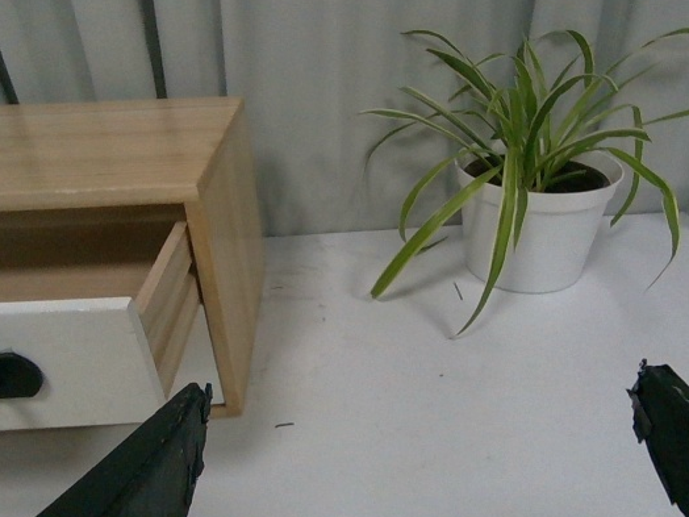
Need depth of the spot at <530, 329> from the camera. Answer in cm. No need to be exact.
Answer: about 54 centimeters
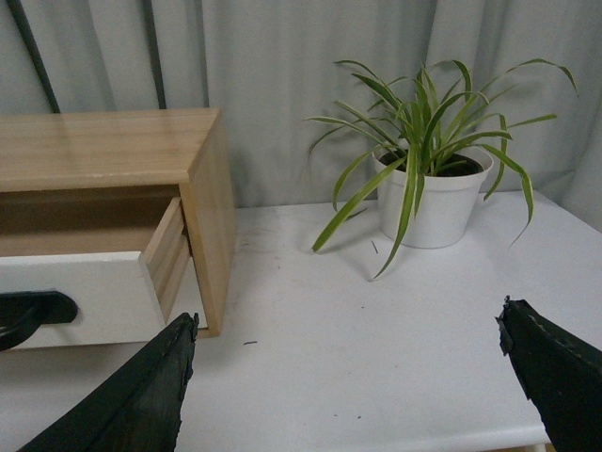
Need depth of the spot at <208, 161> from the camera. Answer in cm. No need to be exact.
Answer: about 44 centimeters
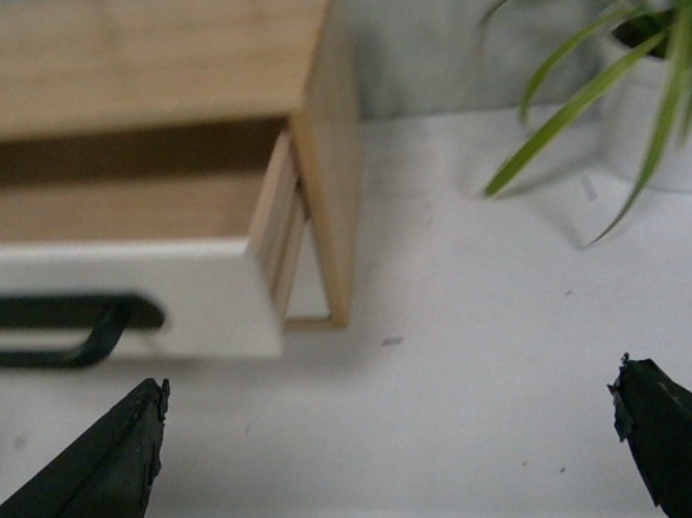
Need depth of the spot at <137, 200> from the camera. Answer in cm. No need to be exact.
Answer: about 39 centimeters
